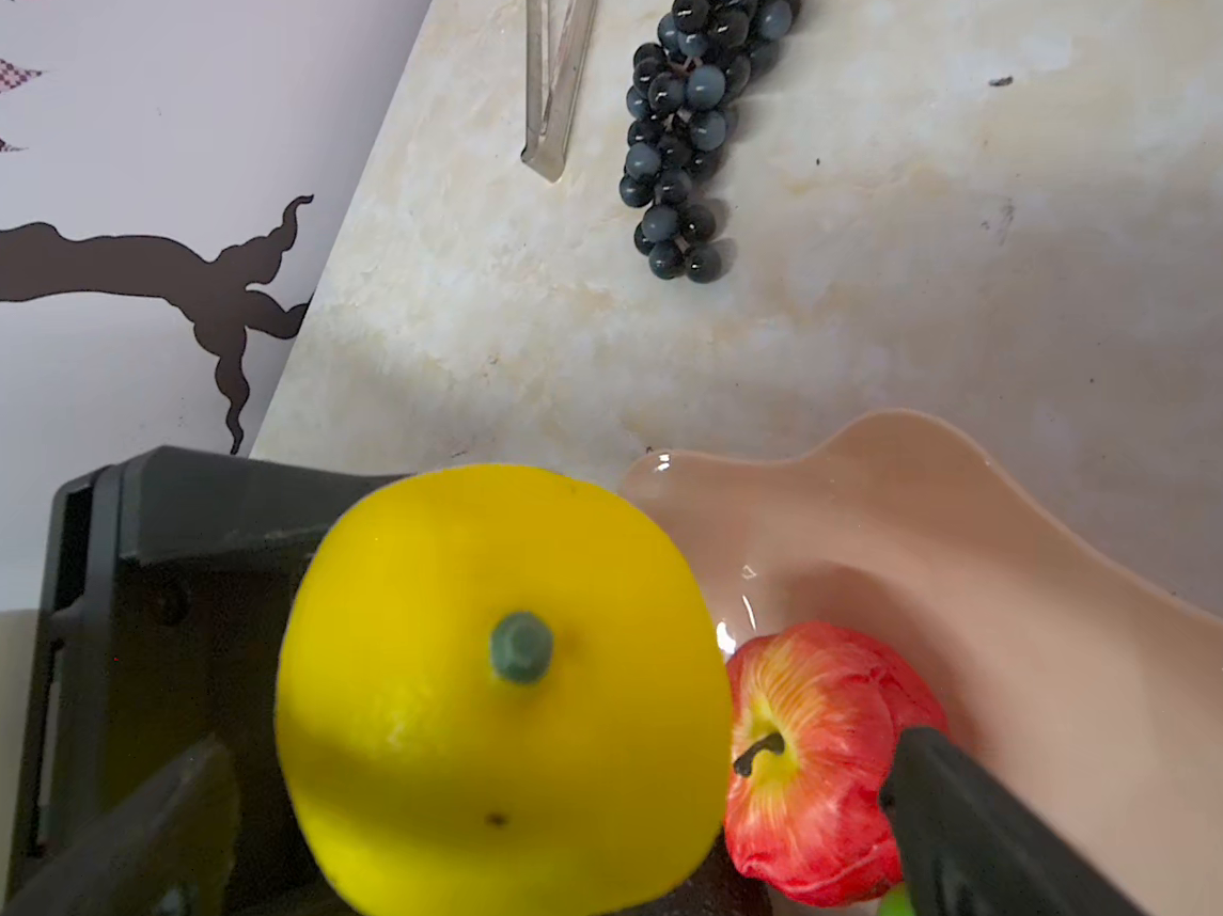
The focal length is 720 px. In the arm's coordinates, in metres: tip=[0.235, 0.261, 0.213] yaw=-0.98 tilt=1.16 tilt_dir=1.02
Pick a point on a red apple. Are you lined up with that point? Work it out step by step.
Red apple: pixel (827, 694)
Going straight down, the gripper lands at: (989, 782)
Offset right in the picture ≈ -0.016 m
Offset up in the picture ≈ 0.019 m
Picture right, in the arm's axes = (cos(yaw), sin(yaw)) = (cos(-0.98), sin(-0.98)) = (0.557, -0.830)
Picture up, in the arm's axes = (-sin(yaw), cos(yaw)) = (0.830, 0.557)
Move = offset right × picture right + offset up × picture up = -0.016 × (0.557, -0.830) + 0.019 × (0.830, 0.557) = (0.007, 0.024) m
New position = tip + move = (0.235, 0.261) + (0.007, 0.024) = (0.242, 0.285) m
Distance to move = √(0.007² + 0.024²) = 0.025 m
Lined up (within 0.02 m)? 0.025 ≥ 0.02, so no
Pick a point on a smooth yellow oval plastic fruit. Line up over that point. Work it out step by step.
Smooth yellow oval plastic fruit: pixel (506, 809)
Going straight down, the gripper lands at: (989, 782)
Offset right in the picture ≈ 0.005 m (measured parallel to the ground, though from here the point appears left of the landing spot)
Offset up in the picture ≈ -0.005 m
Picture right, in the arm's axes = (cos(yaw), sin(yaw)) = (cos(-0.98), sin(-0.98)) = (0.557, -0.830)
Picture up, in the arm's axes = (-sin(yaw), cos(yaw)) = (0.830, 0.557)
Move = offset right × picture right + offset up × picture up = 0.005 × (0.557, -0.830) + (-0.005) × (0.830, 0.557) = (-0.001, -0.007) m
New position = tip + move = (0.235, 0.261) + (-0.001, -0.007) = (0.234, 0.254) m
Distance to move = √((-0.001)² + (-0.007)²) = 0.007 m
Already lined up (within 0.02 m)? 0.007 < 0.02, so yes
